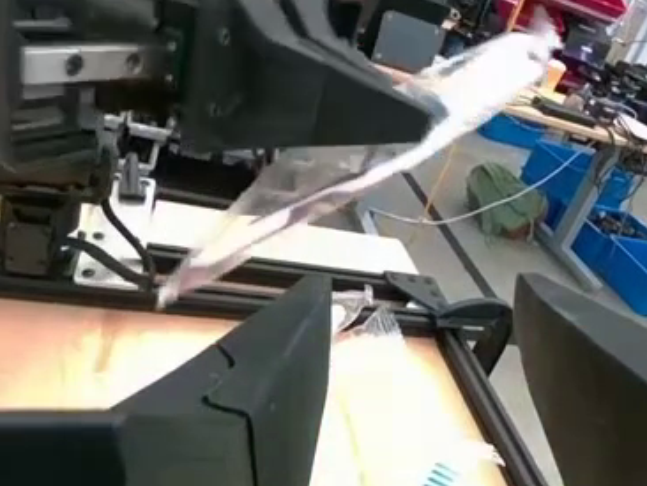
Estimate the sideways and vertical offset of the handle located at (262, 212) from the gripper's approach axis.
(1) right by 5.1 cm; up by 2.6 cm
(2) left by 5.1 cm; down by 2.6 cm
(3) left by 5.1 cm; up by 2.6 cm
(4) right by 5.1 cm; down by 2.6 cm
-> 2
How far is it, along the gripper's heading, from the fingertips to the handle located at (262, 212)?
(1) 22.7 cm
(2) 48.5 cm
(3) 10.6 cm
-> 3
